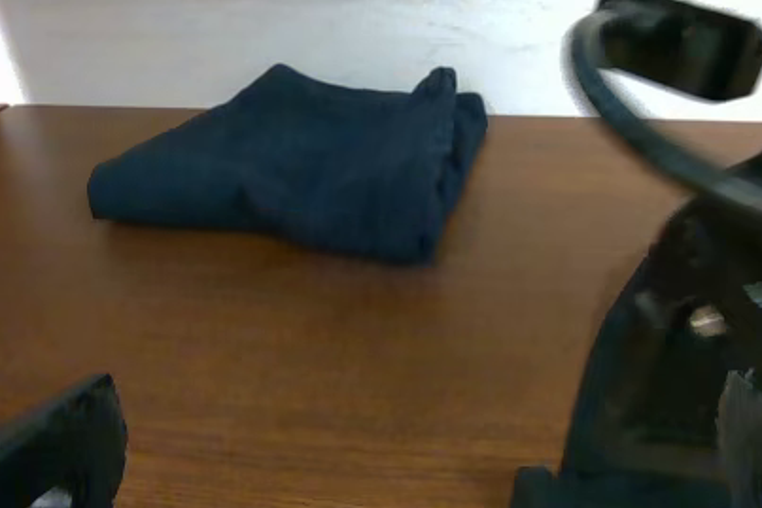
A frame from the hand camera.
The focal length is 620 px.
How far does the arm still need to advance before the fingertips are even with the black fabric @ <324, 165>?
Still 363 mm.
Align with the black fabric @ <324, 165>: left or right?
My answer: left.
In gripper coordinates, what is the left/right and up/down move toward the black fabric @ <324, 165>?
The gripper should go 78 mm left and 122 mm down.
